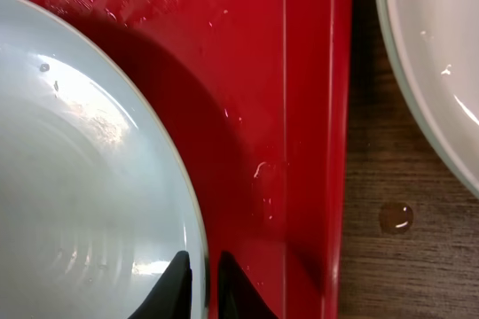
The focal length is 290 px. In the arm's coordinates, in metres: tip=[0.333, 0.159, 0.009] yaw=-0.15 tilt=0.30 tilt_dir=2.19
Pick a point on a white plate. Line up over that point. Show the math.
White plate: at (446, 89)
Going straight down, the gripper lands at: (213, 239)
Offset right in the picture ~ 0.065 m
Offset up in the picture ~ 0.056 m
Picture right, in the arm's axes = (cos(yaw), sin(yaw)) = (cos(-0.15), sin(-0.15)) = (0.989, -0.149)
Picture up, in the arm's axes = (-sin(yaw), cos(yaw)) = (0.149, 0.989)
Move = offset right * picture right + offset up * picture up = 0.065 * (0.989, -0.149) + 0.056 * (0.149, 0.989) = (0.073, 0.046) m
Target = tip + move = (0.333, 0.159) + (0.073, 0.046) = (0.406, 0.205) m
Distance to move = sqrt(0.073**2 + 0.046**2) = 0.086 m
Lined up already (within 0.02 m)? 0.086 >= 0.02, so no
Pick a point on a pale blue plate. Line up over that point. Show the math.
Pale blue plate: at (56, 177)
Going straight down, the gripper lands at: (213, 239)
Offset right in the picture ~ -0.063 m
Offset up in the picture ~ 0.023 m
Picture right, in the arm's axes = (cos(yaw), sin(yaw)) = (cos(-0.15), sin(-0.15)) = (0.989, -0.149)
Picture up, in the arm's axes = (-sin(yaw), cos(yaw)) = (0.149, 0.989)
Move = offset right * picture right + offset up * picture up = -0.063 * (0.989, -0.149) + 0.023 * (0.149, 0.989) = (-0.059, 0.032) m
Target = tip + move = (0.333, 0.159) + (-0.059, 0.032) = (0.274, 0.191) m
Distance to move = sqrt((-0.059)**2 + 0.032**2) = 0.067 m
Lined up already (within 0.02 m)? 0.067 >= 0.02, so no
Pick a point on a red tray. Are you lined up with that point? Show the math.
Red tray: at (278, 133)
Going straight down, the gripper lands at: (213, 239)
Offset right in the picture ~ 0.022 m
Offset up in the picture ~ 0.042 m
Picture right, in the arm's axes = (cos(yaw), sin(yaw)) = (cos(-0.15), sin(-0.15)) = (0.989, -0.149)
Picture up, in the arm's axes = (-sin(yaw), cos(yaw)) = (0.149, 0.989)
Move = offset right * picture right + offset up * picture up = 0.022 * (0.989, -0.149) + 0.042 * (0.149, 0.989) = (0.028, 0.038) m
Target = tip + move = (0.333, 0.159) + (0.028, 0.038) = (0.361, 0.197) m
Distance to move = sqrt(0.028**2 + 0.038**2) = 0.047 m
Lined up (within 0.02 m)? 0.047 >= 0.02, so no
